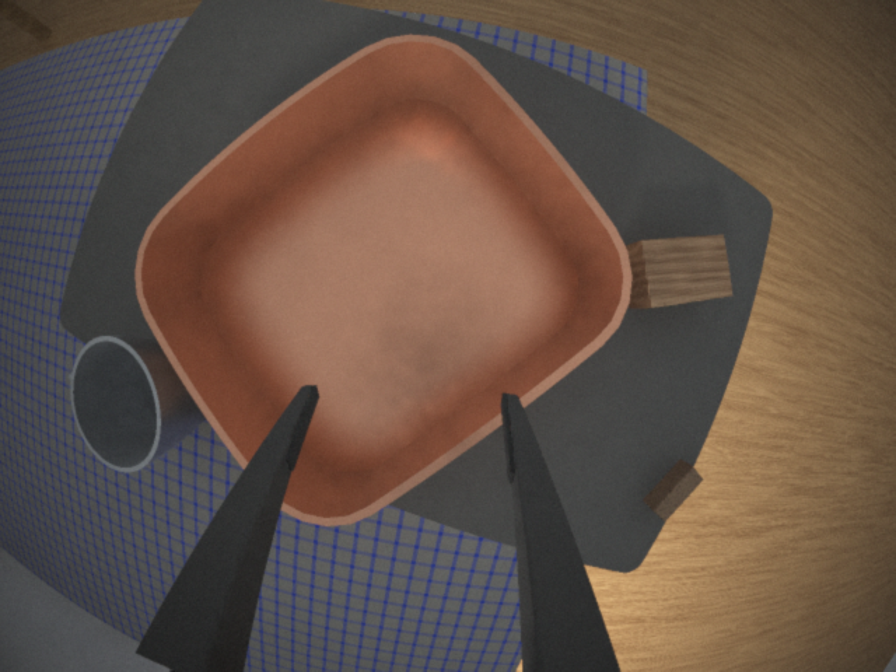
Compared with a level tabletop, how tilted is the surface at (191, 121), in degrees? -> 0
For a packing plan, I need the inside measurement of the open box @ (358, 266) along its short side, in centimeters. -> 22.9
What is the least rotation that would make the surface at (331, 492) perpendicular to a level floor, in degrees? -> 0
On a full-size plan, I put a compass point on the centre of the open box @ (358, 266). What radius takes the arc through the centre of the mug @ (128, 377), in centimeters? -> 21.0
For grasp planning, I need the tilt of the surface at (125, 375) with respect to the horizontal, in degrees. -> 82
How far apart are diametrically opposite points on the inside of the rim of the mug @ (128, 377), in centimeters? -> 9.3
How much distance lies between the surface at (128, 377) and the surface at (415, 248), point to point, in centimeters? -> 27.7
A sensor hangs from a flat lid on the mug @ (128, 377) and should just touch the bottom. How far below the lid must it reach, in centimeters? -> 8.3
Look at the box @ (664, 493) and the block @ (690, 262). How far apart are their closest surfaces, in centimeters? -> 14.2
